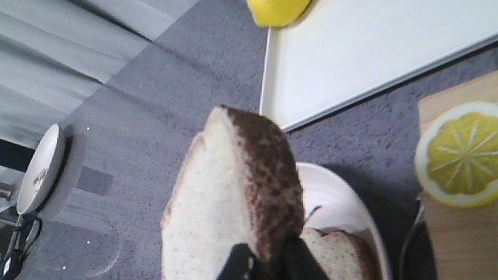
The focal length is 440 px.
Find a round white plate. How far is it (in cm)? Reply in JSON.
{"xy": [44, 165], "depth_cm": 98.5}
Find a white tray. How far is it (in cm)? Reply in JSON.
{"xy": [390, 15], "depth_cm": 34.2}
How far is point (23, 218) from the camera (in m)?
0.946
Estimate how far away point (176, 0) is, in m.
0.704
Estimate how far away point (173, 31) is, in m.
0.730
